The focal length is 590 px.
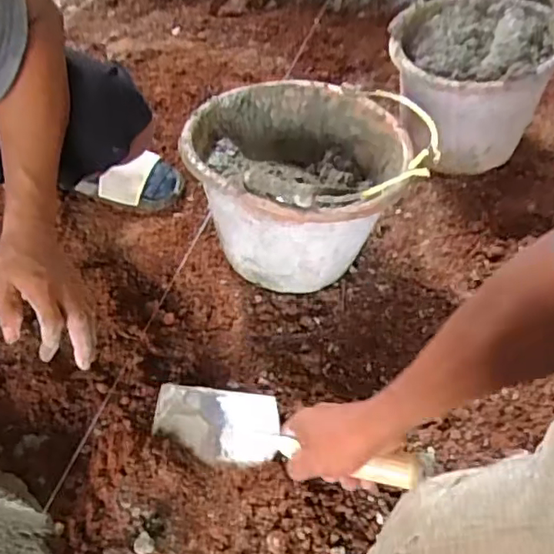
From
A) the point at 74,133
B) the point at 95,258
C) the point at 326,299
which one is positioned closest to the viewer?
the point at 74,133

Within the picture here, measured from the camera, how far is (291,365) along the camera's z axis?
73.4 cm

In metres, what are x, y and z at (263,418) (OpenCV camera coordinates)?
(-0.015, 0.158, 0.650)

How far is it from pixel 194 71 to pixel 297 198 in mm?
730

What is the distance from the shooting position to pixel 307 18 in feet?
4.776

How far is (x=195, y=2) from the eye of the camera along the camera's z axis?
155.1 cm

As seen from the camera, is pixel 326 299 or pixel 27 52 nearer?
pixel 27 52

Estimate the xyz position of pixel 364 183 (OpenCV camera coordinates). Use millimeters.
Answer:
(115, -123, 818)

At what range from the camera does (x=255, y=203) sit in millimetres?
674

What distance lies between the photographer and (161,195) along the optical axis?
958mm

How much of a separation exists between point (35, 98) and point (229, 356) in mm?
369

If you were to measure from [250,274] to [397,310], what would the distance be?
20.1 cm

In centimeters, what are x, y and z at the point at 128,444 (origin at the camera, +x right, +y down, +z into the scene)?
(-16.8, 18.9, 64.5)

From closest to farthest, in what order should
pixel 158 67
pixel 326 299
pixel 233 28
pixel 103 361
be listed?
1. pixel 103 361
2. pixel 326 299
3. pixel 158 67
4. pixel 233 28

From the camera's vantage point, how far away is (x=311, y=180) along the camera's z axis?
2.730 feet

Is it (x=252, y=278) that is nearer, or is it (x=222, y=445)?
(x=222, y=445)

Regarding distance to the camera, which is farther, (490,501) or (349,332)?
(349,332)

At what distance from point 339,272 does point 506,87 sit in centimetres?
34.4

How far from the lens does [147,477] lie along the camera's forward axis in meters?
0.606

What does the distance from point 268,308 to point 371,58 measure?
76.2cm

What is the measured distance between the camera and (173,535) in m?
0.578

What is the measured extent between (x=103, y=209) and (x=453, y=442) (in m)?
0.635

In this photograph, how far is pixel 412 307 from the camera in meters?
0.800
